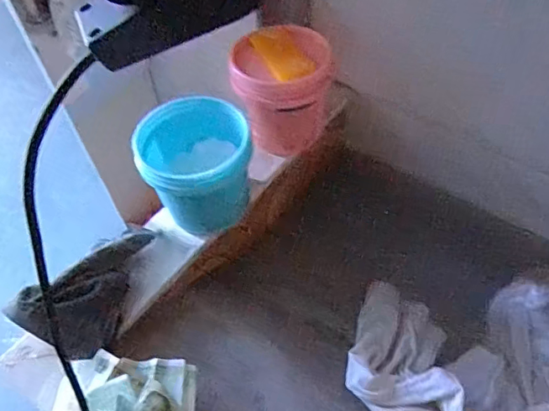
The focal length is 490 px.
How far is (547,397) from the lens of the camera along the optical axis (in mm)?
555

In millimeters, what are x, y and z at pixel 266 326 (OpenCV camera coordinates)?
(-10, 149, 600)

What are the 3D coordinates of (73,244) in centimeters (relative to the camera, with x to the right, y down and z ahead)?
(-23.5, 4.6, 57.0)

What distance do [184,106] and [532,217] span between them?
18.33 inches

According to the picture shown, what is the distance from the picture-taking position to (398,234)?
2.312ft

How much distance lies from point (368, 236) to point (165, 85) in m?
0.63

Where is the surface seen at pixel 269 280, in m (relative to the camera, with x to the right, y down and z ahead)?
(-0.007, 0.102, 0.665)

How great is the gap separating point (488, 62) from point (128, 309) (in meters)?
0.54

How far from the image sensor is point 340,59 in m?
0.70

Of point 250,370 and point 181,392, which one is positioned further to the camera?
point 250,370

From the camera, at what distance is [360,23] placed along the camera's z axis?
0.68 m

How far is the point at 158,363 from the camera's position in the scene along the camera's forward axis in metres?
0.47

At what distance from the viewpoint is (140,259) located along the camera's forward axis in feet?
1.78

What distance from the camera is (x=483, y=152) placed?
2.179 ft

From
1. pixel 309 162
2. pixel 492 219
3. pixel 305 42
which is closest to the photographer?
pixel 305 42

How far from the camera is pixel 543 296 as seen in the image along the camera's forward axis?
62.7 centimetres

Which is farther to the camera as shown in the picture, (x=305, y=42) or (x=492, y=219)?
(x=492, y=219)

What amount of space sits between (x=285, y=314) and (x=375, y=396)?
15.3 centimetres

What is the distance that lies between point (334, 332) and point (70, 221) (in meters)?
0.34

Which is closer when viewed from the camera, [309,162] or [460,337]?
[460,337]

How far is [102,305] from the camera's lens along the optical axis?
50.5cm

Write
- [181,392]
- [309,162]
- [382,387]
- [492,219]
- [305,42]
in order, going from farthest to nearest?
[309,162] > [492,219] > [305,42] > [382,387] > [181,392]

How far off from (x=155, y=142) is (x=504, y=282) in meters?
0.48
